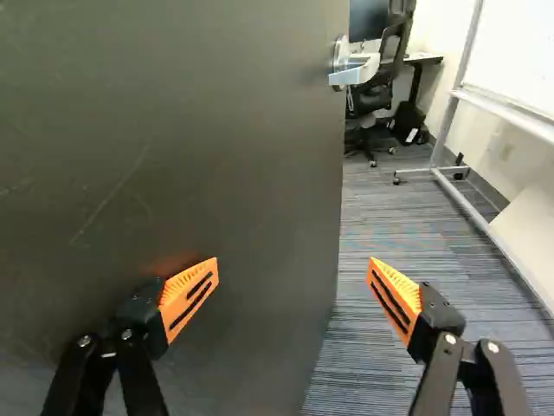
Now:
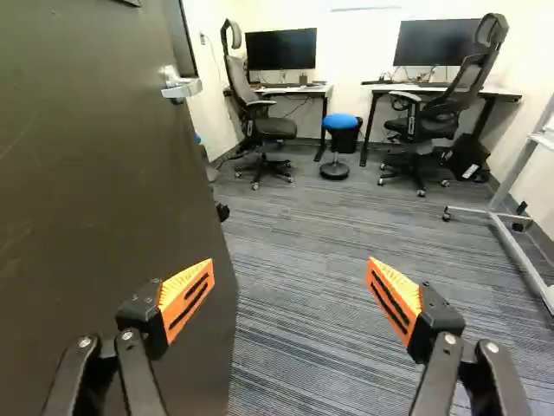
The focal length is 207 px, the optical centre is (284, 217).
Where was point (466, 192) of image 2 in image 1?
[411, 155]
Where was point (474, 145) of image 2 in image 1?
[414, 110]
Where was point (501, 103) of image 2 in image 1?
[427, 67]
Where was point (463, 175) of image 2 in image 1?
[406, 140]
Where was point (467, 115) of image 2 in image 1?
[399, 84]
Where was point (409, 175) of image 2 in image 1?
[359, 149]
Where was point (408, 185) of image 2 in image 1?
[359, 158]
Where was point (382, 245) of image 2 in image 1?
[346, 218]
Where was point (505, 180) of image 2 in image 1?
[439, 137]
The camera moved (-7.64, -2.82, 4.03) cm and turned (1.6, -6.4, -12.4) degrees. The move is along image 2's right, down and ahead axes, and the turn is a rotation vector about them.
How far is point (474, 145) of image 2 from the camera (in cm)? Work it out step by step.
Match in image 1: (414, 110)
Lens distortion: small
Without the rotation = (414, 110) rotated by (-1.6, 6.4, 12.4) degrees = (468, 143)
Disparity in x = 468 − 474 = -6 px, too small to triangulate
Estimated depth ≈ 206.8 cm
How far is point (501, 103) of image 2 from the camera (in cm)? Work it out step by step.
Match in image 1: (427, 67)
Lens distortion: too large to triangulate
Estimated depth ≈ 192.9 cm
